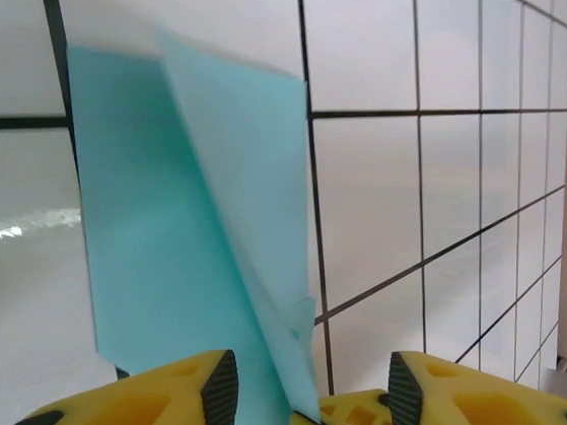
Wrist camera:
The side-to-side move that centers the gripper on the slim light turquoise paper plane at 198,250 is 4 centimetres left.
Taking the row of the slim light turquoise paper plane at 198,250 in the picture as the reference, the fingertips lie below it.
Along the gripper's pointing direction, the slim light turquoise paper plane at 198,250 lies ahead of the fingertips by 6 centimetres.
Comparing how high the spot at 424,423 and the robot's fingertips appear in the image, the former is lower.
